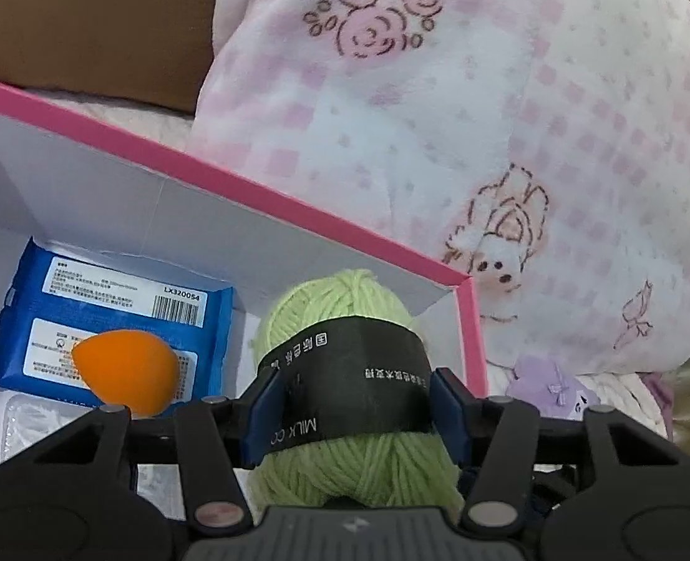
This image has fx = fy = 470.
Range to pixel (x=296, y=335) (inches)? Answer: Approximately 5.8 in.
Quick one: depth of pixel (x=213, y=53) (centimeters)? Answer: 25.4 cm, roughly.
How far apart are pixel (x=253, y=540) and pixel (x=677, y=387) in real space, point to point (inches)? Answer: Just about 38.0 in.
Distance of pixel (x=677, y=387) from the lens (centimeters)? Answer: It's about 73.0 cm away.
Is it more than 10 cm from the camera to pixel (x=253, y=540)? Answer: No
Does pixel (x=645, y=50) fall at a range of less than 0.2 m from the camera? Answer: No
